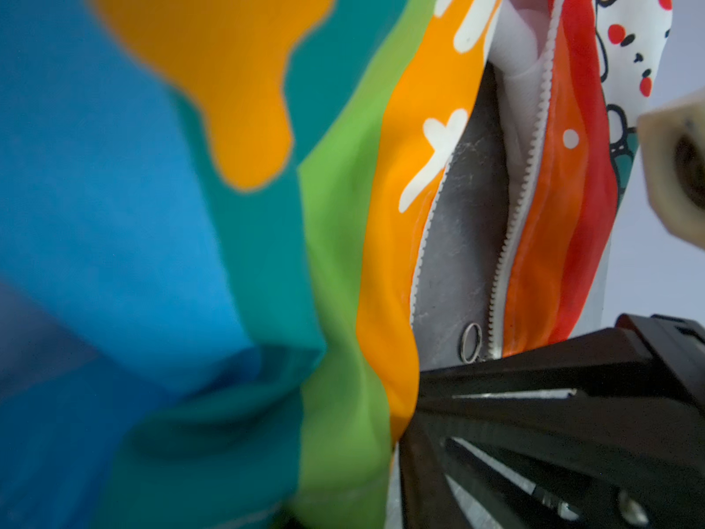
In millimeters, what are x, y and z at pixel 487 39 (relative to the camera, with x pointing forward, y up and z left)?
(87, 64, -41)

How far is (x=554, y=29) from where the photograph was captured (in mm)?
111

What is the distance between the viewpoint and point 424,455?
0.07m

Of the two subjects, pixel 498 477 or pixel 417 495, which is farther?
pixel 498 477

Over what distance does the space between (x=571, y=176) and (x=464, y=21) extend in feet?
0.31

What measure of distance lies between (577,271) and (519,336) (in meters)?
0.05

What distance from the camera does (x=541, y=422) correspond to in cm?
8.0

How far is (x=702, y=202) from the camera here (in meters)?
0.07

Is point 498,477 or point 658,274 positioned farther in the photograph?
point 658,274

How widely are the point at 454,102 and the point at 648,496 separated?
10.6cm

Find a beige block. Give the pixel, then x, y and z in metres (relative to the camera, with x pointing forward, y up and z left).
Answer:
(699,174), at (0.067, 0.021, -0.086)

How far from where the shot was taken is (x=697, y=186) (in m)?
0.07

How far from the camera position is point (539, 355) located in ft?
0.34

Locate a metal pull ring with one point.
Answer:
[469,341]

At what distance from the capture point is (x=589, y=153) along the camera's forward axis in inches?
5.39

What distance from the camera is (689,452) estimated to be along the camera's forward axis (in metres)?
0.06

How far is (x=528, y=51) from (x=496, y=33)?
0.02 meters

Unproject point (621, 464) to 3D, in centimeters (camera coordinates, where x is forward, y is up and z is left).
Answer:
(6.8, -4.5, -6.5)
